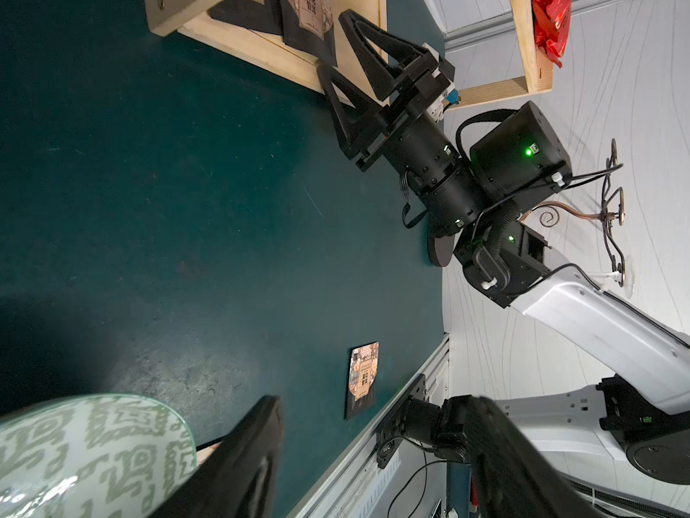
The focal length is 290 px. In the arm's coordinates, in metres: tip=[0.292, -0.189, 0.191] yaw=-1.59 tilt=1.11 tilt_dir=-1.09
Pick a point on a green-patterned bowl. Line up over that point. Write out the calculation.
Green-patterned bowl: pixel (95, 455)
Where the gripper would land: (125, 329)
Error right in the image ≈ -0.019 m
Error up in the image ≈ -0.059 m
Image right, in the arm's axes = (cos(yaw), sin(yaw)) = (cos(-1.59), sin(-1.59)) = (-0.019, -1.000)
Image up, in the arm's axes = (-sin(yaw), cos(yaw)) = (1.000, -0.019)
Move = error right × image right + error up × image up = -0.019 × (-0.019, -1.000) + (-0.059) × (1.000, -0.019) = (-0.059, 0.020) m
New position = tip + move = (0.292, -0.189) + (-0.059, 0.020) = (0.233, -0.169) m
Length of the move = √((-0.059)² + 0.020²) = 0.062 m
Lined up already (within 0.02 m)? 0.062 ≥ 0.02, so no
